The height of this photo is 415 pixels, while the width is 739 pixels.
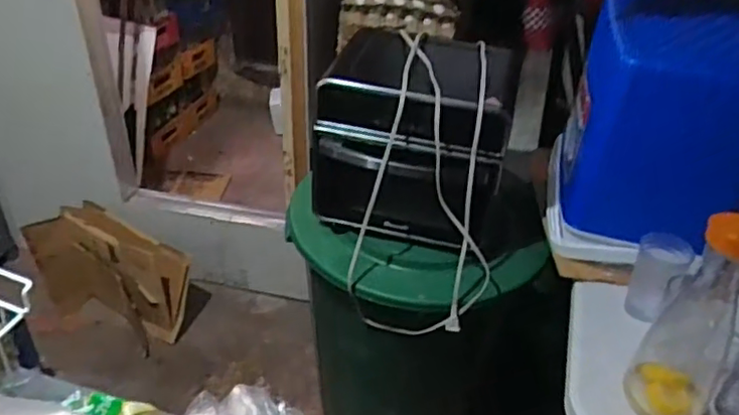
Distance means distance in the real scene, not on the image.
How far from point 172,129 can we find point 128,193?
670 mm

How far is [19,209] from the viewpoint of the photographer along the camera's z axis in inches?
73.00

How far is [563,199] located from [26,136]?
4.752ft

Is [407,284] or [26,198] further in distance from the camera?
[26,198]

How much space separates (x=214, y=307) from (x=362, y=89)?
111.0cm

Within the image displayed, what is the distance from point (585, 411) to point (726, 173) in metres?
0.44

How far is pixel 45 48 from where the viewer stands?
164.4 centimetres

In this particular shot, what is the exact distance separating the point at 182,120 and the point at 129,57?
455mm

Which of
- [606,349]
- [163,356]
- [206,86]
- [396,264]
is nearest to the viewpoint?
[606,349]

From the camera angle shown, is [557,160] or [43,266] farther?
[43,266]

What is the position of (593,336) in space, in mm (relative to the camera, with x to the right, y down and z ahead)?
(331, 191, 935)

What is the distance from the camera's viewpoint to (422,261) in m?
1.19

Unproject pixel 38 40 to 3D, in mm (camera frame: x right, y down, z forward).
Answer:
(-852, -429, 1632)

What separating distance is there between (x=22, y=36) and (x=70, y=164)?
364mm

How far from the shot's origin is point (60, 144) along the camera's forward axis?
69.75 inches

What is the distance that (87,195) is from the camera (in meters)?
1.82

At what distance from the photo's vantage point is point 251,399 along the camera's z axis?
0.70 metres

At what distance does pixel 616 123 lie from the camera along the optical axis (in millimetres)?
997

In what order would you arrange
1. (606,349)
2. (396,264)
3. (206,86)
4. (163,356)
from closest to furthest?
(606,349) < (396,264) < (163,356) < (206,86)

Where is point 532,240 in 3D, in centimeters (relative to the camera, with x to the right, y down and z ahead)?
(31.0, 6.2, 120.9)

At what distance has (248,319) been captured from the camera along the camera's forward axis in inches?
77.27

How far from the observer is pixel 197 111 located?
259.7cm

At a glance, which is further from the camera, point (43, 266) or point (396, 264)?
point (43, 266)
